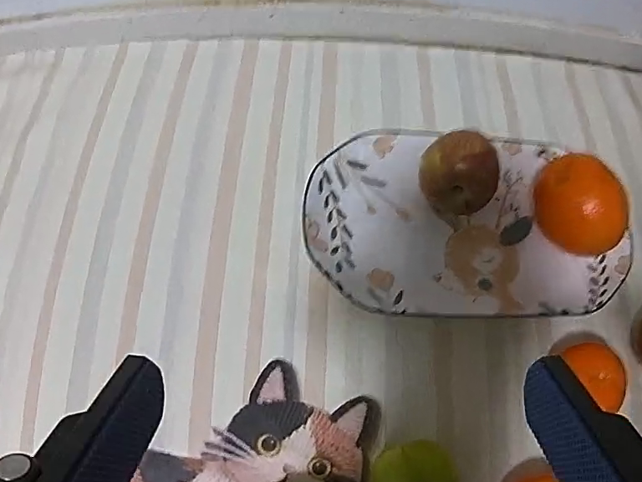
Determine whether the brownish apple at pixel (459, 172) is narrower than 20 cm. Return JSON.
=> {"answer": true}
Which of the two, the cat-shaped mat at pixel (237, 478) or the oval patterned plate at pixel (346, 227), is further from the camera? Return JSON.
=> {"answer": "oval patterned plate"}
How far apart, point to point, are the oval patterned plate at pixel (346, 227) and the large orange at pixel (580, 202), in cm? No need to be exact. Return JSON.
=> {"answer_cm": 18}
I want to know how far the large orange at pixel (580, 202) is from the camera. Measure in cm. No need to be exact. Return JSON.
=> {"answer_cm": 35}
